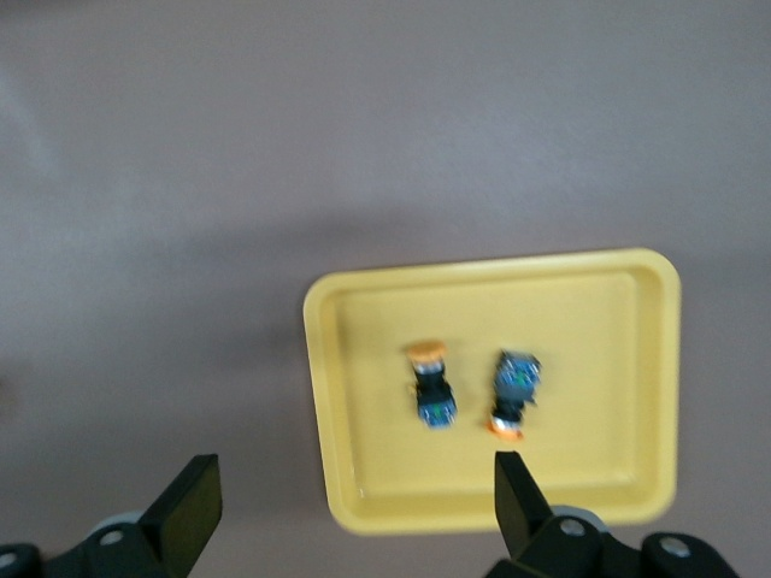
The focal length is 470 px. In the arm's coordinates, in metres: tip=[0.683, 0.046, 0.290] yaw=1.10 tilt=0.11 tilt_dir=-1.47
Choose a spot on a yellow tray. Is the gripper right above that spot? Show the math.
Yellow tray: pixel (595, 316)
Where the gripper would land: (400, 301)
Error right in the picture ~ 0.184 m
Error up in the picture ~ -0.013 m
Picture right, in the arm's axes = (cos(yaw), sin(yaw)) = (cos(1.10), sin(1.10)) = (0.454, 0.891)
Picture up, in the arm's axes = (-sin(yaw), cos(yaw)) = (-0.891, 0.454)
Move = error right * picture right + error up * picture up = 0.184 * (0.454, 0.891) + (-0.013) * (-0.891, 0.454) = (0.095, 0.158) m
New position = tip + move = (0.683, 0.046) + (0.095, 0.158) = (0.778, 0.204) m
Length of the move = sqrt(0.095**2 + 0.158**2) = 0.184 m
Lined up (within 0.02 m)? 0.184 >= 0.02, so no
